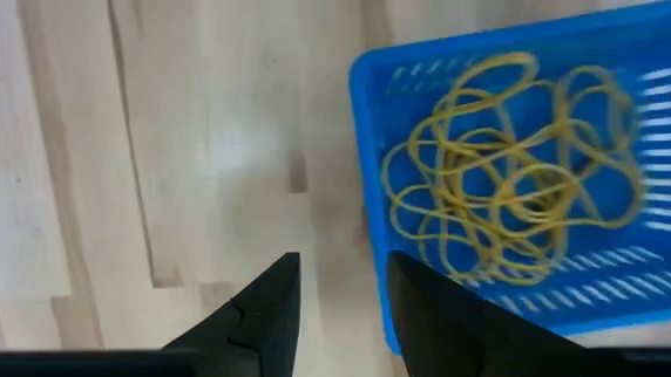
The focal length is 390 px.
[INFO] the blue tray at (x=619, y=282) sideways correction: Right 12 centimetres
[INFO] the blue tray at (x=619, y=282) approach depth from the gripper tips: 5 centimetres
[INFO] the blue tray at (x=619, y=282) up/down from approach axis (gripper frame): Down 3 centimetres
